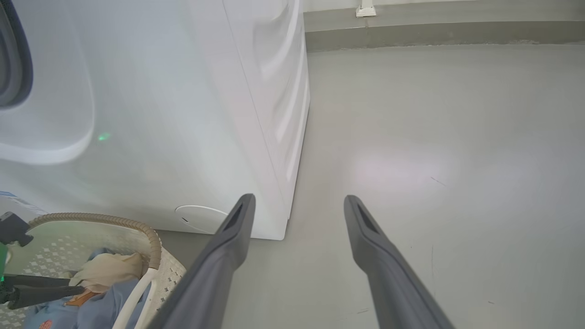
Depth estimate for the round cover near <200, 217>, please. (Unit: meters) Tell me briefly.

It's 0.325 m away.

Can you tell me which is farther away, the point at <94, 157> or the point at <499, 13>? Tell me briefly.

The point at <499, 13> is the farther one.

Camera distance of the point at <413, 124> (meters)? Tell me briefly.

0.524 m or so.

how far away is the point at <297, 169> from the camera in this shot
(Unit: meters) Tell me briefly.

Around 0.467 m.

Between the round cover near <200, 217> and the point at <297, 53>, what's the distance (meters)? Tell me briefly.

Looks like 0.331 m.

If I'm looking through this camera, how far away is the point at <485, 102> (meters)? Tell me briefly.

Estimated at 0.539 m.

depth of the point at <130, 161>
(Unit: meters) Tell me briefly.

Around 0.239 m.

Looking at this photo, what's the depth of the point at <297, 53> (meters)? Tell me briefly.

Close to 0.422 m.

